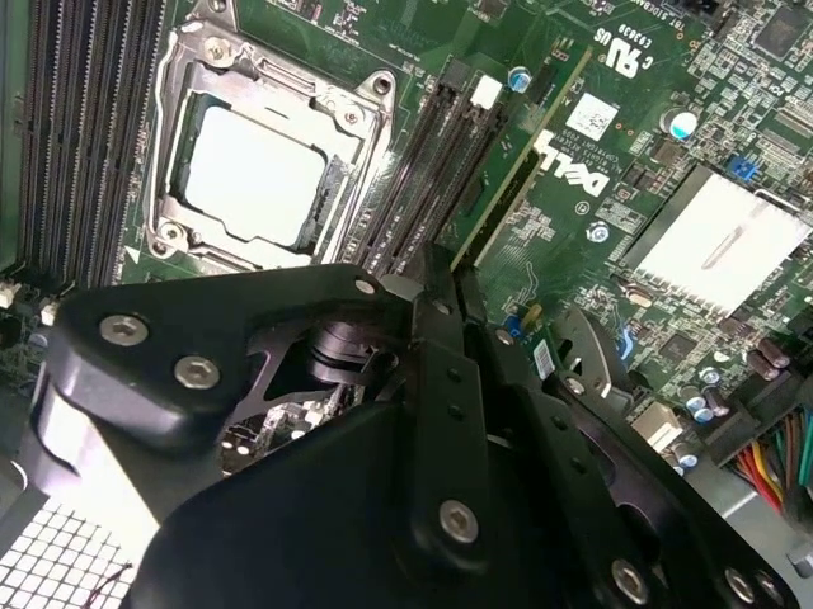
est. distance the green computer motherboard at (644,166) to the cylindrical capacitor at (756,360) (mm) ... 101
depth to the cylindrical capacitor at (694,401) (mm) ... 216
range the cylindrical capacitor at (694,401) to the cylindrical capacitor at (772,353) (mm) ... 36
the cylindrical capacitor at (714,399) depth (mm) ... 215
